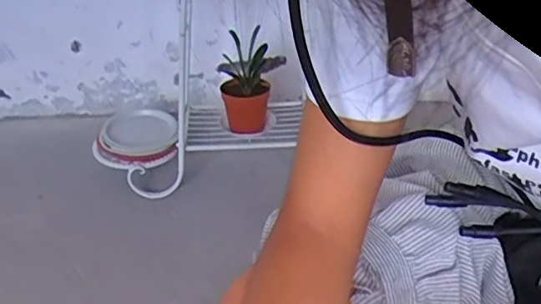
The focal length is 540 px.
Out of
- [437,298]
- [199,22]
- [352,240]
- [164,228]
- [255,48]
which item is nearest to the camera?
[352,240]

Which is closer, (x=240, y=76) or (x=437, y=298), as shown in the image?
(x=437, y=298)

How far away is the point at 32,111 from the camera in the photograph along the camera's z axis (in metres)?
1.458

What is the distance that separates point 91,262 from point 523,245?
0.879m

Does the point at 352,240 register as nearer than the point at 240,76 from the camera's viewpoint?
Yes

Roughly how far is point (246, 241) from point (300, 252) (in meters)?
0.791

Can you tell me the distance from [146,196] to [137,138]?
6.53 inches

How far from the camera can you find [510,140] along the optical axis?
0.939ft

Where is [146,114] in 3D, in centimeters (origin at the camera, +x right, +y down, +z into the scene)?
(-31.0, -9.5, 134.9)

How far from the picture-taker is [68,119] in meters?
1.471

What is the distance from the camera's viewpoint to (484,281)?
45.7 cm

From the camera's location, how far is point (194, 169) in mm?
1194

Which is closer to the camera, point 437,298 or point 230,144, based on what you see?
point 437,298

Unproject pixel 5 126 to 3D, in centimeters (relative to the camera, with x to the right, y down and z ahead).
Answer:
(-73.6, -7.1, 149.9)

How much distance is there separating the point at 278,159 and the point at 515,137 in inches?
36.59

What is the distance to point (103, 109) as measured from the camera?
149.8 cm

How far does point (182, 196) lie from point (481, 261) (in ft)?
2.646

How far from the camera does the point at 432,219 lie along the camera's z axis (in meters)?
0.451

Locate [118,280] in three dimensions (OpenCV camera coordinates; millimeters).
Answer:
(-280, 235, 992)

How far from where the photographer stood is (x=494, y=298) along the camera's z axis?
1.497ft

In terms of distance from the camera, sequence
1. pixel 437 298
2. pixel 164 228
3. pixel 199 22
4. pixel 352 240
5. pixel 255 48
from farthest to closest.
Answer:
pixel 199 22, pixel 255 48, pixel 164 228, pixel 437 298, pixel 352 240

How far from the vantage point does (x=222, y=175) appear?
117.0cm

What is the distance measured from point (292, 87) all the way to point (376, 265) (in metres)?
1.118
